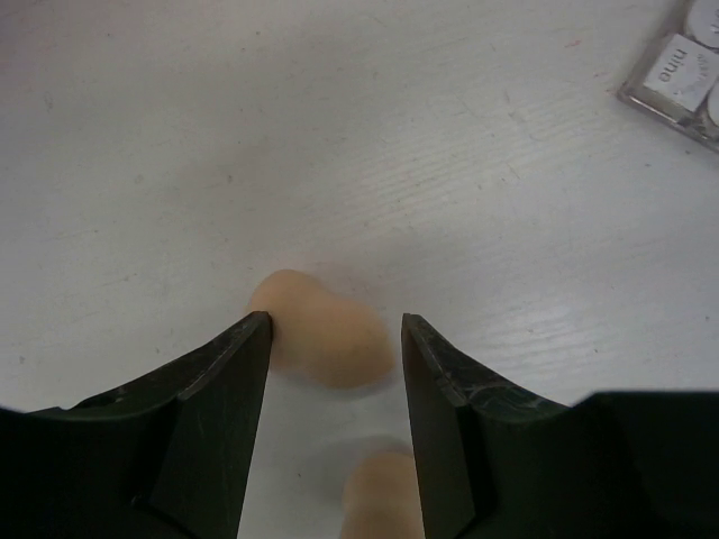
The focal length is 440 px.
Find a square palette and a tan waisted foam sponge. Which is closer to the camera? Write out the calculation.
Square palette: pixel (672, 84), depth ≈ 15.0 cm
Tan waisted foam sponge: pixel (330, 337), depth ≈ 17.2 cm
Comparison: 15.0 < 17.2
Closer: square palette
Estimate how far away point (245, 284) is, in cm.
18.7
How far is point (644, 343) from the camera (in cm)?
16.7
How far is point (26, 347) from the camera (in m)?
0.204
